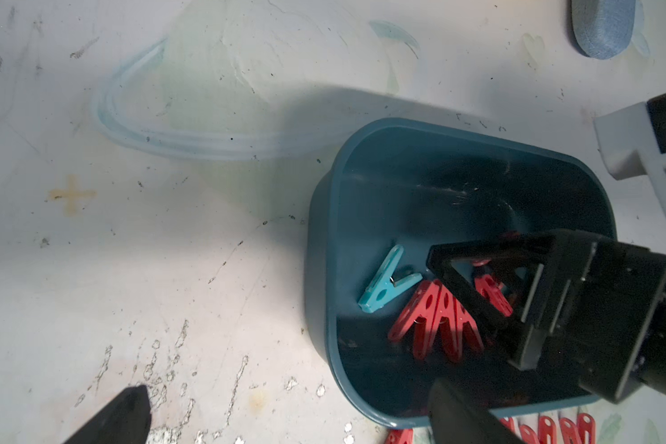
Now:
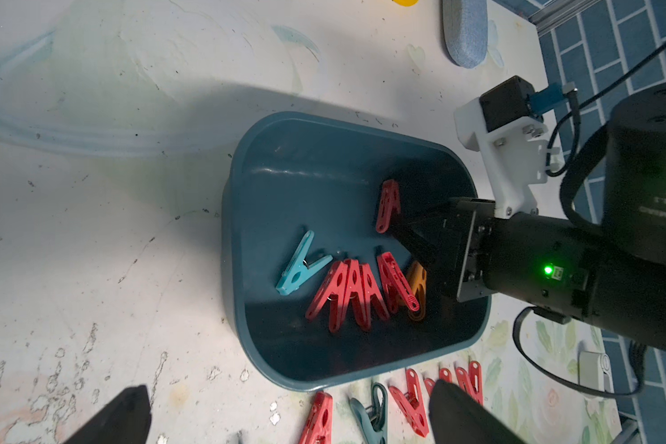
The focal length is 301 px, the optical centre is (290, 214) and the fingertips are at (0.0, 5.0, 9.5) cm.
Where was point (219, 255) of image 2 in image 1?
[302, 264]
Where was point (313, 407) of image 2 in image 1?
[391, 436]
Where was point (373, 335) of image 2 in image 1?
[463, 367]
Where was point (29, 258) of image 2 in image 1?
[136, 253]
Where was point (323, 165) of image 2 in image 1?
[419, 174]
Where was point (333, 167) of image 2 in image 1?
[429, 177]
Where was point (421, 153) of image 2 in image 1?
[542, 166]
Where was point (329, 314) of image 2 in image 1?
[414, 338]
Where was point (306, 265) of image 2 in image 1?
[392, 282]
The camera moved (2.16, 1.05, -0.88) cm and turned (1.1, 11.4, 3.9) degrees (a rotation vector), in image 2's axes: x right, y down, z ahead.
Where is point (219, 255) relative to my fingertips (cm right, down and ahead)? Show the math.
Match in image 1: (302, 264)
Lens distortion: small
With the camera's turn undone = (302, 264) rotated by (-1.1, -11.4, -3.9) degrees = (245, 272)
Disparity in x = 245 - 219 = 26 px
Pixels from centre = 245 - 290 = -45 px
Depth = (focal length * move right - pixels from centre * move ahead) / disparity = (301 * 2.16 - (-45) * (-0.88)) / 26 = (650.16 - 39.6) / 26 = 610.56 / 26 = 23.5 cm
Right of the camera ≈ -5.5 cm
Down from the camera ≈ 3.0 cm
From the fingertips = (right, down, depth) - fingertips = (-5.5, 3.0, 23.5) - (0.0, 5.0, 9.5) = (-5.5, -2.0, 14.0) cm
Between the fingers? no
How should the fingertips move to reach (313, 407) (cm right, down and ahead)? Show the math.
Match in image 1: (391, 436)
Lens distortion: small
With the camera's turn undone = (391, 436) rotated by (-1.1, -11.4, -3.9) degrees = (343, 429)
Disparity in x = 343 - 313 = 30 px
Pixels from centre = 343 - 290 = 53 px
Depth = (focal length * move right - pixels from centre * move ahead) / disparity = (301 * 2.16 - 53 * (-0.88)) / 30 = (650.16 - (-46.64)) / 30 = 696.8 / 30 = 23.2 cm
Right of the camera ≈ 1.9 cm
Down from the camera ≈ 13.8 cm
From the fingertips = (right, down, depth) - fingertips = (1.9, 13.8, 23.2) - (0.0, 5.0, 9.5) = (1.9, 8.8, 13.7) cm
Between the fingers? no
